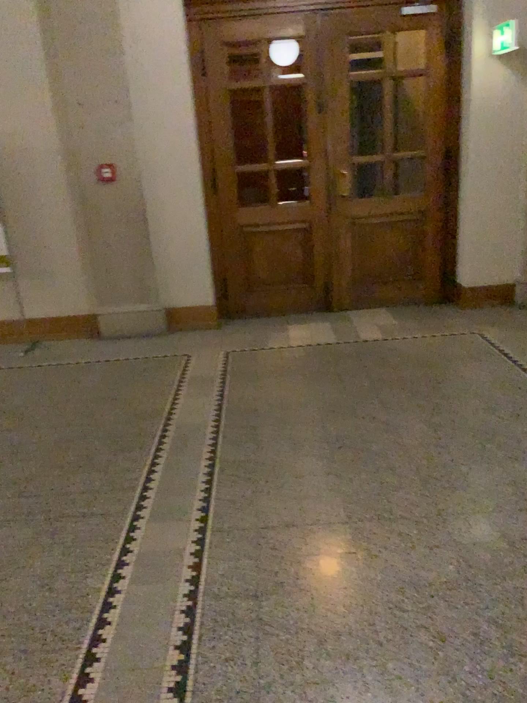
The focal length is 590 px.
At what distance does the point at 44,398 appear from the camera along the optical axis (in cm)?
419

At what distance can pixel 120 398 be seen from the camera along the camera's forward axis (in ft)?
13.4

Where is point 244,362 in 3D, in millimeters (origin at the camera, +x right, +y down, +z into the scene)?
(-141, 147, 4598)

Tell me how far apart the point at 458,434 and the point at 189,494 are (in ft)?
4.96

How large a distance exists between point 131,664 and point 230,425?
1.74m

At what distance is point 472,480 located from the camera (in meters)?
2.78

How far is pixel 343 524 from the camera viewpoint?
2525mm

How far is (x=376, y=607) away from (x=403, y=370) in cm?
232

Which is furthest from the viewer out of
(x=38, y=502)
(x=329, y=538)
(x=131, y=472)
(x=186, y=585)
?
(x=131, y=472)

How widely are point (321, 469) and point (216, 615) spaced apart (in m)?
1.07

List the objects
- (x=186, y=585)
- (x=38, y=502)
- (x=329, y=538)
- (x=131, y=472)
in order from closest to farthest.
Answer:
(x=186, y=585)
(x=329, y=538)
(x=38, y=502)
(x=131, y=472)

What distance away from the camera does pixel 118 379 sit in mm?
4438

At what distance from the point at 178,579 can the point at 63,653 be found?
477 mm

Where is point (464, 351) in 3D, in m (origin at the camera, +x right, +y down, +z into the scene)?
(1.52, 0.06, 4.42)

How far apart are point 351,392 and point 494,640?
2098 mm

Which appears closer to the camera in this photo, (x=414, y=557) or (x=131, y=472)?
(x=414, y=557)

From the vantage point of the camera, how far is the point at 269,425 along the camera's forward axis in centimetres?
350

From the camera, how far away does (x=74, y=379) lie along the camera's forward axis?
4.51m

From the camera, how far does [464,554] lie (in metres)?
2.28

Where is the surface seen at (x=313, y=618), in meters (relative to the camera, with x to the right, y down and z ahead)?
(0.18, 0.95, 2.03)

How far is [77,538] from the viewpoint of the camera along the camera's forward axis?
2.57 m

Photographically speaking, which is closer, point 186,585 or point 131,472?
point 186,585
